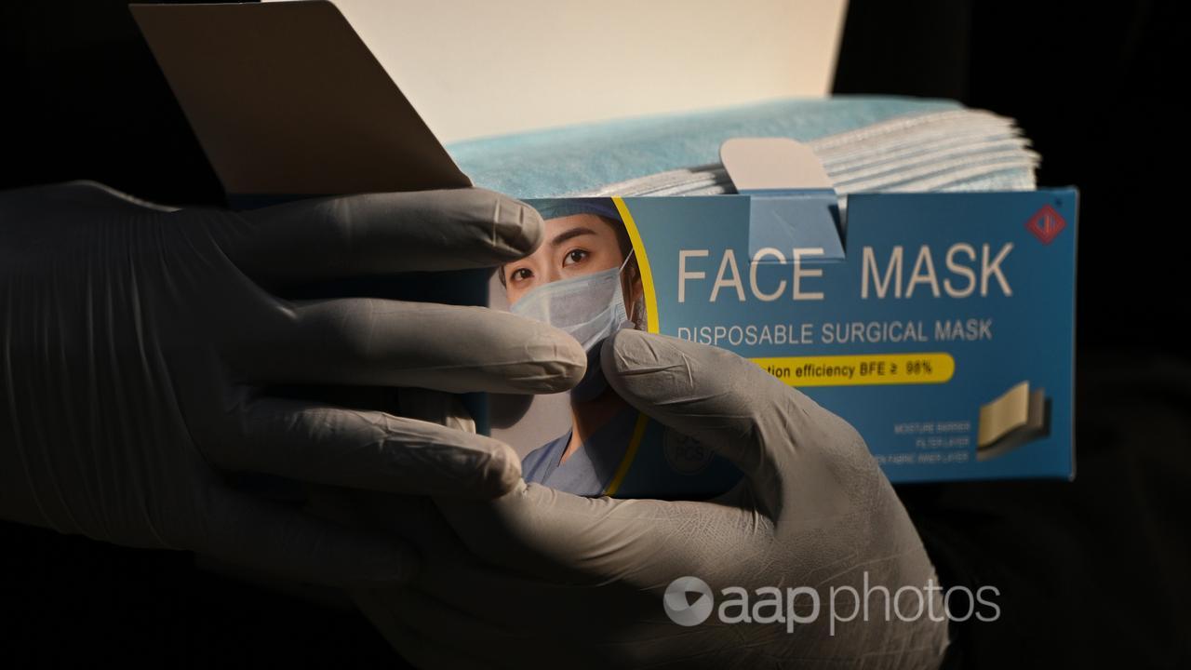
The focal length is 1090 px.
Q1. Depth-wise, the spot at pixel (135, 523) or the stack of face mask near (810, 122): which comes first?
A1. The spot at pixel (135, 523).

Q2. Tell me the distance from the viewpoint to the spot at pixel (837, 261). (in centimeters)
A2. 21.1 centimeters.

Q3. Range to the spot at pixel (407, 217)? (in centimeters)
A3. 17.9 centimeters.

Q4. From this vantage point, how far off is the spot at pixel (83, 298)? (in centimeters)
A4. 19.6 centimeters.

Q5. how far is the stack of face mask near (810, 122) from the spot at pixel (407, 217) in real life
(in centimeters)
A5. 12.1 centimeters.

